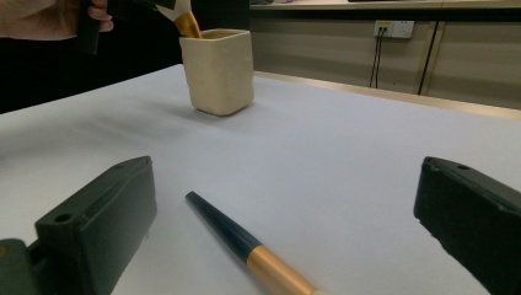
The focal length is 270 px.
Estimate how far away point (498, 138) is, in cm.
29.7
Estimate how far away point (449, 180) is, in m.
0.074
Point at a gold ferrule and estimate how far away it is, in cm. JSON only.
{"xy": [277, 274], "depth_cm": 15.3}
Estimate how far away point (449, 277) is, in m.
0.163
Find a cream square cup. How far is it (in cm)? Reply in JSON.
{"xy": [218, 58], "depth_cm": 34.4}
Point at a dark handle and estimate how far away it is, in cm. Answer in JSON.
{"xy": [87, 37], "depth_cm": 35.2}
